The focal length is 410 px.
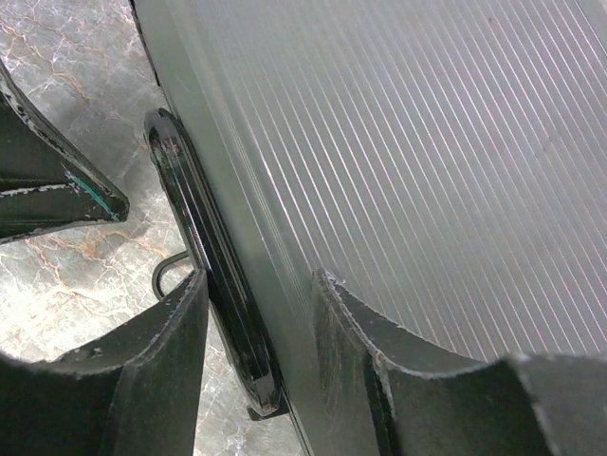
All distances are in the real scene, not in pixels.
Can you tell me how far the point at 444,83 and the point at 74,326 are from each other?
22.8cm

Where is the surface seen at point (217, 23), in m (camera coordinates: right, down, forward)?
(-0.034, -0.081, 0.160)

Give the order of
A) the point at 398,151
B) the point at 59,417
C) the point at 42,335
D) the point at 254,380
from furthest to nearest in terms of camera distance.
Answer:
the point at 42,335, the point at 398,151, the point at 254,380, the point at 59,417

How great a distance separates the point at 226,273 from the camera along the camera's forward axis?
0.486 feet

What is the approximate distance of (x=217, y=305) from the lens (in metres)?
0.15

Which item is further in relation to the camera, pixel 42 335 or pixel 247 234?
pixel 42 335

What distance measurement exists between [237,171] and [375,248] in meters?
0.06

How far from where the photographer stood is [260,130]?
6.06 inches

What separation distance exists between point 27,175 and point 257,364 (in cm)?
12.8

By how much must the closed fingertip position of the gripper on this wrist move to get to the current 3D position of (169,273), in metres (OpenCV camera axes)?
(-0.065, 0.010, 0.090)

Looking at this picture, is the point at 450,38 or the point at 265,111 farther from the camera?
the point at 450,38

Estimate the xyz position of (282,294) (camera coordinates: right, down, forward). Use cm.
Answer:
(-0.8, 2.4, 14.6)

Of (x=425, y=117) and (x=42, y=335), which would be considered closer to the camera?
(x=425, y=117)

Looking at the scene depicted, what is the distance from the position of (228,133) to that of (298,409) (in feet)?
0.34

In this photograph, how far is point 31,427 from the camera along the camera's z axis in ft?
0.12

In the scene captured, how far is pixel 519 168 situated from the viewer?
17.7cm

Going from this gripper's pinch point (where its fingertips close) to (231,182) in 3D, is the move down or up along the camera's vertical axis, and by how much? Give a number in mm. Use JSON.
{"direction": "up", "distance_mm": 34}

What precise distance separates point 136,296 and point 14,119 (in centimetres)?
11.8

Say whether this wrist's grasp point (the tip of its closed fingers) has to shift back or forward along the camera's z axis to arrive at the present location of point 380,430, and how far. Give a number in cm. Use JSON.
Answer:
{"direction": "back", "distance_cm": 8.7}

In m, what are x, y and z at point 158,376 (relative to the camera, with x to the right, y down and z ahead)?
(-0.025, 0.026, 0.069)

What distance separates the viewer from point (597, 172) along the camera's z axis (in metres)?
0.19

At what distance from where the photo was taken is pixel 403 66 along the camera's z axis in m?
0.17

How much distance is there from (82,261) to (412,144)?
19.2cm

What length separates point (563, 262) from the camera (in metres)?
0.18

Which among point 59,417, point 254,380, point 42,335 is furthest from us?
point 42,335

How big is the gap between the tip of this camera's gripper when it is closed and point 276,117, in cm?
6.0

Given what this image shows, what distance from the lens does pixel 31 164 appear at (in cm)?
16.6
